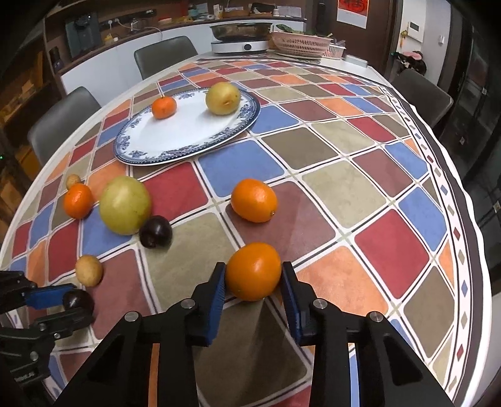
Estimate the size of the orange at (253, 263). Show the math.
True size ≈ 3.4 cm
Edges: (253, 242), (253, 300)
Size in pixels = 300 - 242 = 58 px
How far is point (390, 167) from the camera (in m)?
0.19
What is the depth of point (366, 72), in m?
0.52
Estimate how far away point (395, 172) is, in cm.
18.4
